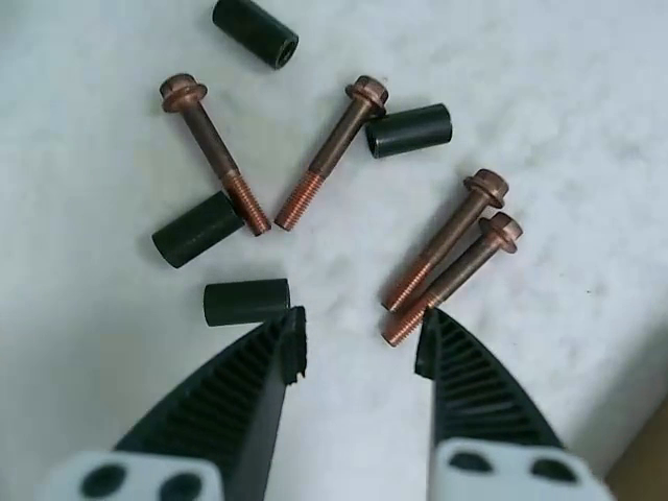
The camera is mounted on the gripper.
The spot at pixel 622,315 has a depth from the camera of 216 mm.
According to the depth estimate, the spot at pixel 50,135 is 212 mm from the camera.
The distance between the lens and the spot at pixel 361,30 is 218 mm.
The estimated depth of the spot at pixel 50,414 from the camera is 205 mm.
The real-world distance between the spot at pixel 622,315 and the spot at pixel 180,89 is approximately 222 mm.
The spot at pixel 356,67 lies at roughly 218 mm from the camera.
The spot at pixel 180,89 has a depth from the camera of 205 mm.
